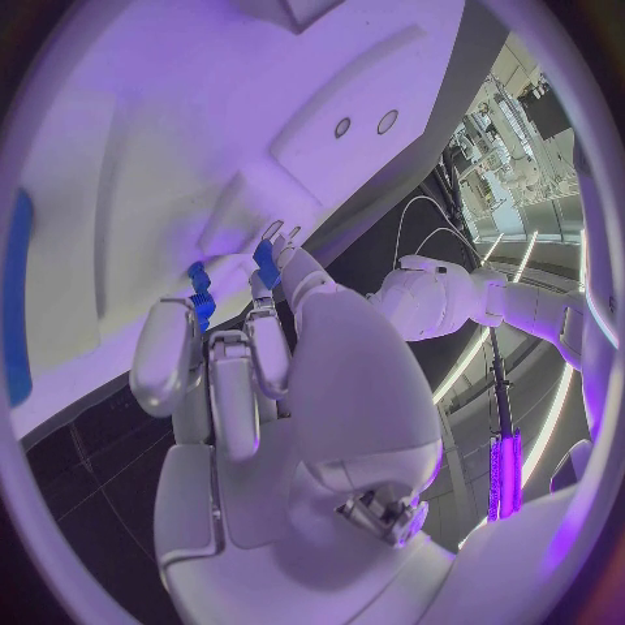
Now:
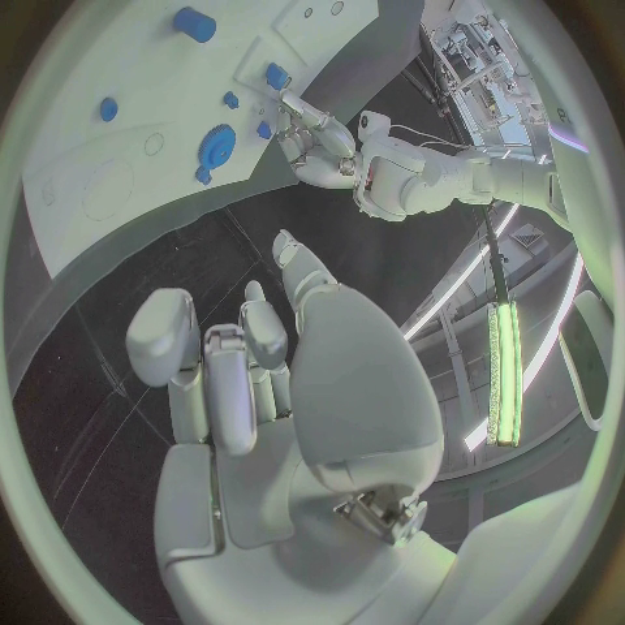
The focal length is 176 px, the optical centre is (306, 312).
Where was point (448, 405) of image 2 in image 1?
[442, 500]
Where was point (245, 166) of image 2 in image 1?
[234, 307]
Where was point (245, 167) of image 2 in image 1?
[234, 308]
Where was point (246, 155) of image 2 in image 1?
[235, 301]
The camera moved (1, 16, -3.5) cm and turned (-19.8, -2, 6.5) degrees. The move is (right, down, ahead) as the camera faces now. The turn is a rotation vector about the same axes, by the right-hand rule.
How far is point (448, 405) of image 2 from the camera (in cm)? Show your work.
In image 1: (442, 500)
Lens distortion: too large to triangulate
Depth by eye ≈ 210.4 cm
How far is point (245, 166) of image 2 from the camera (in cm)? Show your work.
In image 1: (234, 307)
Lens distortion: too large to triangulate
Depth by eye ≈ 31.5 cm
